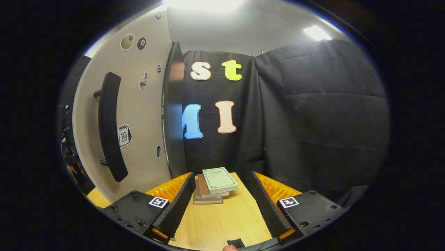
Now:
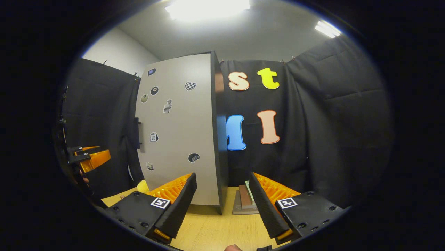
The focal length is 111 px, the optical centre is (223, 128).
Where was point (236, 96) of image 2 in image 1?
[196, 85]
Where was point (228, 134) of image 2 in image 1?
[185, 122]
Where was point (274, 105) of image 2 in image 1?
[233, 96]
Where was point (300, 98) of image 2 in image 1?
[260, 91]
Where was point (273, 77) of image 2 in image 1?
[237, 69]
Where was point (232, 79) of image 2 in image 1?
[195, 69]
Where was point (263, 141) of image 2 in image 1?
[219, 130]
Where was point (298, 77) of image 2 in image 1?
[263, 71]
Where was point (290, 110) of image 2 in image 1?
[249, 102]
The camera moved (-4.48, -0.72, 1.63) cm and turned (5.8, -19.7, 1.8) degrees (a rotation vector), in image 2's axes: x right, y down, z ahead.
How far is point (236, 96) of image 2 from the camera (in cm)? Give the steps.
Same point in image 1: (196, 85)
Lens distortion: too large to triangulate
Depth ≈ 89.1 cm
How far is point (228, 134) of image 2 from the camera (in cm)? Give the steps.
Same point in image 1: (185, 122)
Lens distortion: small
Corrected for the turn = (185, 122) rotated by (-5.8, 19.7, -1.8) degrees = (225, 134)
Shift in x = 225 - 228 = -3 px, too small to triangulate
Depth ≈ 85.0 cm
